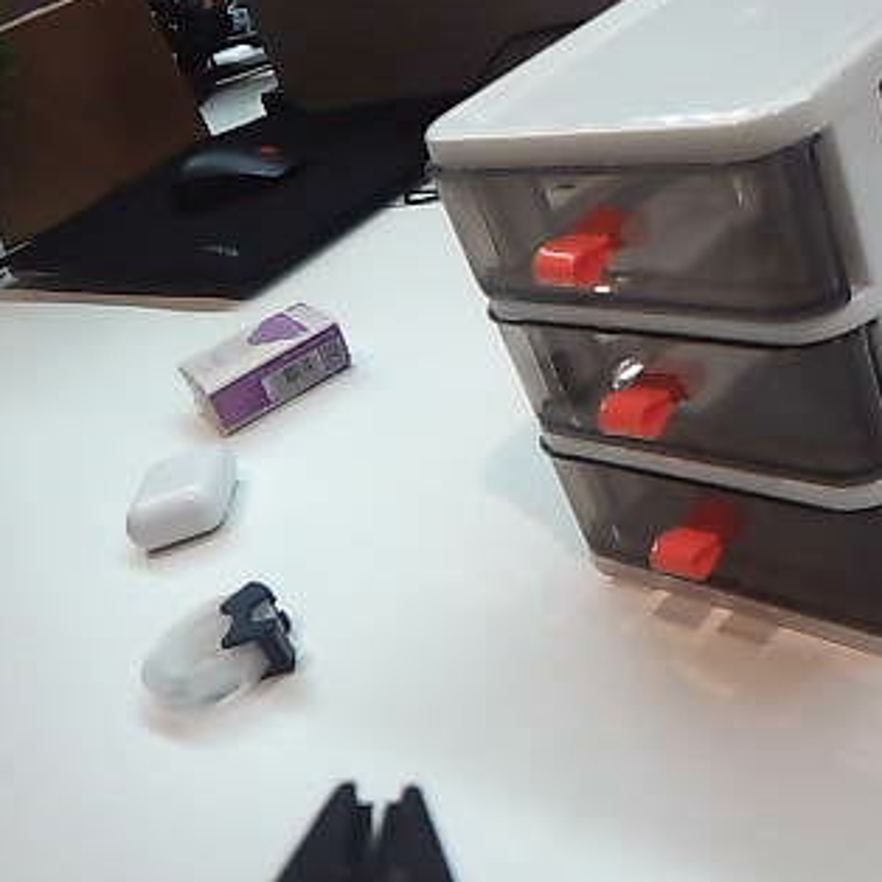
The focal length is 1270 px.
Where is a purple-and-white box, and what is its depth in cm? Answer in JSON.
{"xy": [296, 346], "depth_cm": 63.7}
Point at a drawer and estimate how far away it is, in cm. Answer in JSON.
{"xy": [858, 568], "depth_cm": 33.6}
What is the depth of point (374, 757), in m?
0.39
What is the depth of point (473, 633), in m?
0.42
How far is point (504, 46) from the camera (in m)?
0.94
